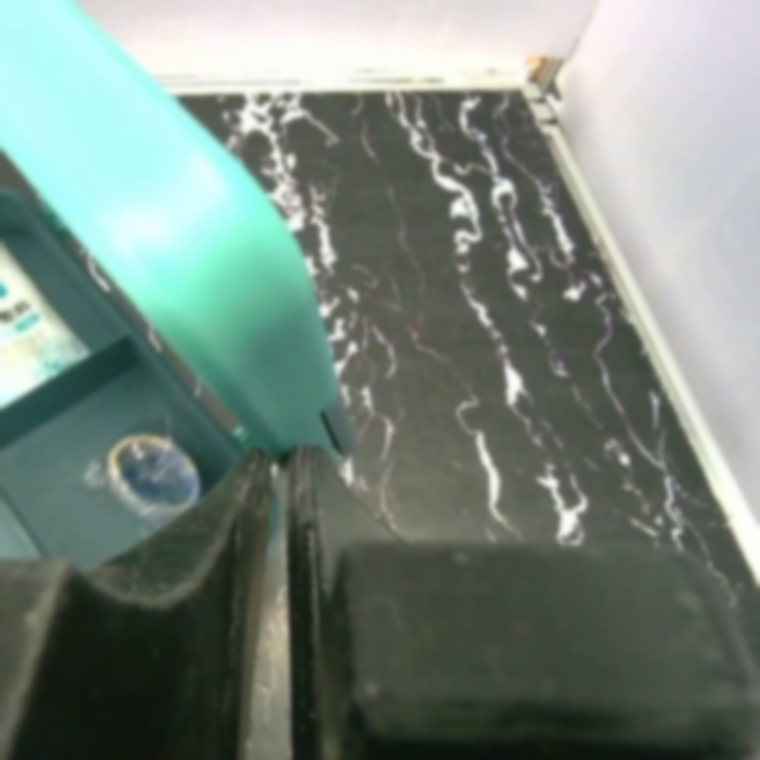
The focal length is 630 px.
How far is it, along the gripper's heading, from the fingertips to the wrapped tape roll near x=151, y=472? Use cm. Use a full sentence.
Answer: To be level with the wrapped tape roll near x=151, y=472, the gripper must still advance 4.7 cm.
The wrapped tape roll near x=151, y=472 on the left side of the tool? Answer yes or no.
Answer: Yes.
